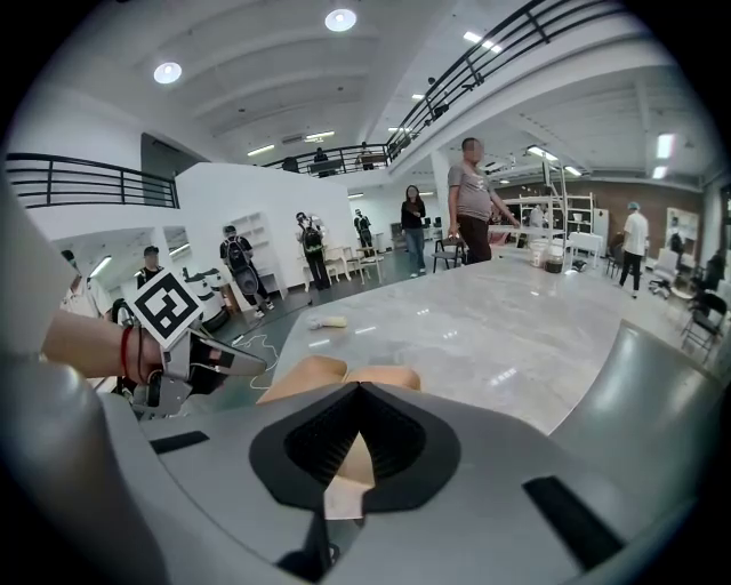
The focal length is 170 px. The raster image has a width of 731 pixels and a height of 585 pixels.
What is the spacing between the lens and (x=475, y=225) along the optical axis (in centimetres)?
141.1

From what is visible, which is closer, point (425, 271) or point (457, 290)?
point (457, 290)

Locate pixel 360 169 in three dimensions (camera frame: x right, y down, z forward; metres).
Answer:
(0.032, -4.098, 4.759)

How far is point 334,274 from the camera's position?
3663mm

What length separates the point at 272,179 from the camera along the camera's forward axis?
2.935 meters

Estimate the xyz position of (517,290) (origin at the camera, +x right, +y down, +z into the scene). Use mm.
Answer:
(519, -24, 447)

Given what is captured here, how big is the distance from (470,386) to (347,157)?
636.0cm

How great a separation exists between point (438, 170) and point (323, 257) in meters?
2.849

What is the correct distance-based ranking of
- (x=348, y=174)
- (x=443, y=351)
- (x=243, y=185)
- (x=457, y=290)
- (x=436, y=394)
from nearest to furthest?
(x=436, y=394), (x=443, y=351), (x=457, y=290), (x=243, y=185), (x=348, y=174)

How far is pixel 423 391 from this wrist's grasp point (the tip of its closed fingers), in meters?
0.208

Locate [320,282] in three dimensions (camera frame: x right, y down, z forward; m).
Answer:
(-0.757, -0.296, 3.291)

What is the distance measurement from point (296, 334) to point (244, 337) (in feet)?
7.363

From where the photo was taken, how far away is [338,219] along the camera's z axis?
3.527 m

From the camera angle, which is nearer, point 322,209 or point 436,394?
point 436,394

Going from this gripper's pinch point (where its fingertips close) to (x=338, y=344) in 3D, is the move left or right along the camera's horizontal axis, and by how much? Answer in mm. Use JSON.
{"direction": "left", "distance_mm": 45}

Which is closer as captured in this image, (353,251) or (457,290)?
(457,290)

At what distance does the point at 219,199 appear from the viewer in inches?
108.12

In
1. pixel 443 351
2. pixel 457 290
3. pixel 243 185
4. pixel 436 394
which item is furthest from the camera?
pixel 243 185

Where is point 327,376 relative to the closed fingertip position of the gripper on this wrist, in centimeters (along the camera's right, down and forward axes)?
(-5.6, 10.2, 21.4)

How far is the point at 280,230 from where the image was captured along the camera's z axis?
331.8cm

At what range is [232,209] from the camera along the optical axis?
289.3 centimetres

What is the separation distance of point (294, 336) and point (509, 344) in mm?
555

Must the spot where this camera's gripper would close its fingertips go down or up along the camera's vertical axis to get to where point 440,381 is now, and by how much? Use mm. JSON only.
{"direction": "down", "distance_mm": 87}

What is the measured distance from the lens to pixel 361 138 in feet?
19.093

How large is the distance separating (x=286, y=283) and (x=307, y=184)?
2.205 m

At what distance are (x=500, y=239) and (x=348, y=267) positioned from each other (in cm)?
331.9

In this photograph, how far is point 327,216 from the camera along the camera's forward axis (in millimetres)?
3460
